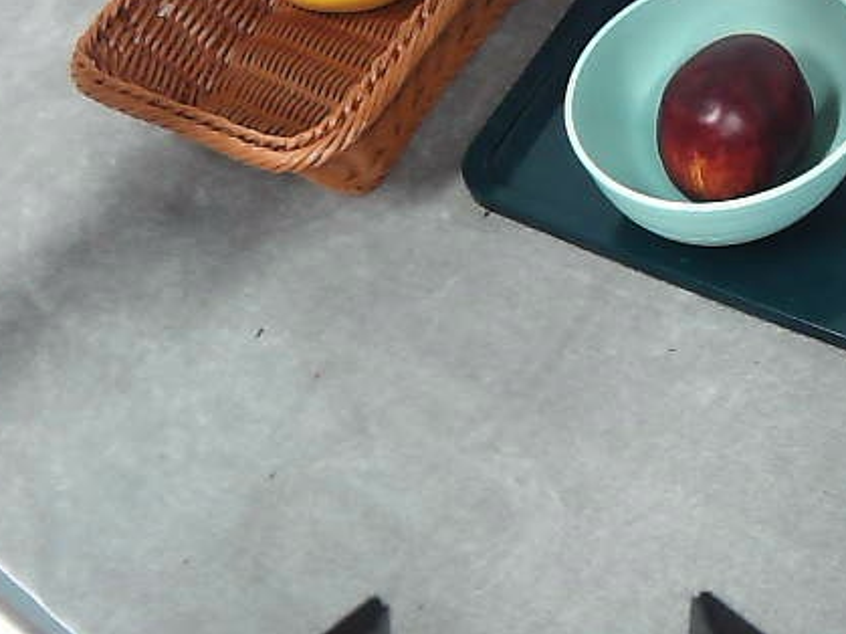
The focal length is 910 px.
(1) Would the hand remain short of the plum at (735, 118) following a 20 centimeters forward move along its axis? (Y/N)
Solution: Y.
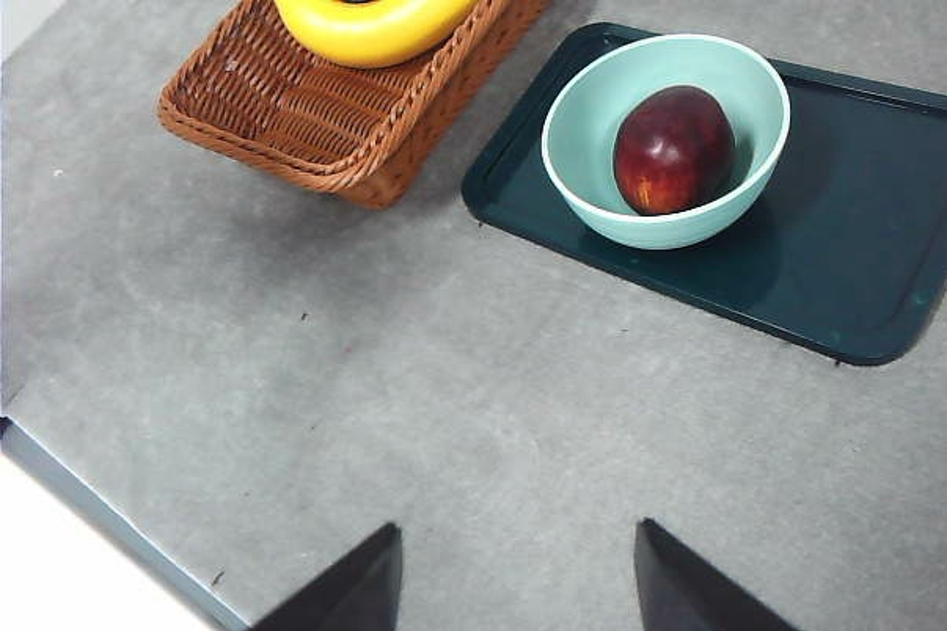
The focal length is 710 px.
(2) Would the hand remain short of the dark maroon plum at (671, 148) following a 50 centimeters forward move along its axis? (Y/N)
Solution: N.
